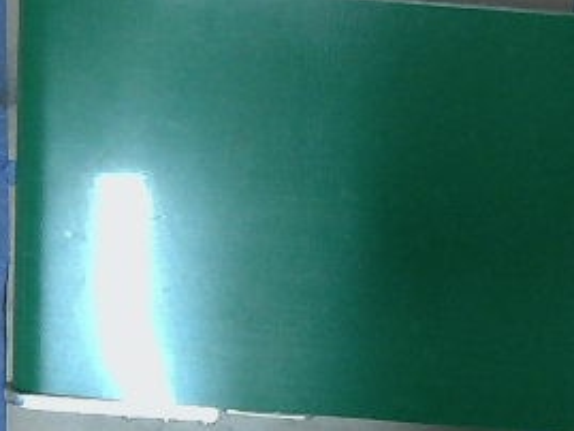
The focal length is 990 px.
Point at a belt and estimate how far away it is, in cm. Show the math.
Location: (496, 218)
Opposite edges: (497, 428), (531, 13)
Apparent size = √((531 − 497)² + (428 − 13)²) = 416 px
Real size ≈ 14.9 cm
Depth = focal length × real size / apparent size = 990 × 14.9 / 416 = 35.5 cm
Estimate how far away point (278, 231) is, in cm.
35.6
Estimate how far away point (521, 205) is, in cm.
35.4
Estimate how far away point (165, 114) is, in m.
0.348
